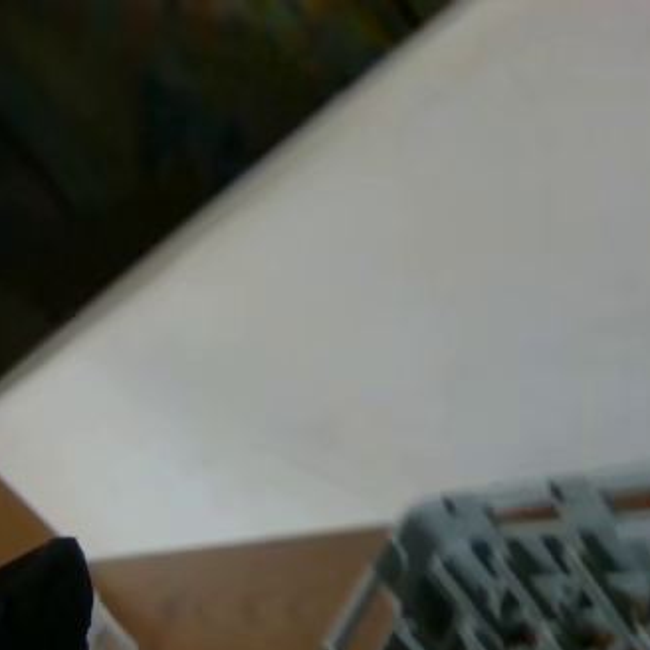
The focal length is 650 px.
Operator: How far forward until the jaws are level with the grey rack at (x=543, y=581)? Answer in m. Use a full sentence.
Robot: The fingertips would draw level with the grey rack at (x=543, y=581) after a forward move of 0.290 m.
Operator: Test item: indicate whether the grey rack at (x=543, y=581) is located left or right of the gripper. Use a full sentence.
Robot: Relative to my fingers, the grey rack at (x=543, y=581) is on my right.
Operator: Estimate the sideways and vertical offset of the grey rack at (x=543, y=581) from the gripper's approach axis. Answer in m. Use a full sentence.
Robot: The sideways and vertical offset from the gripper's axis to the grey rack at (x=543, y=581) is 0.114 m to the right and 0.278 m down.
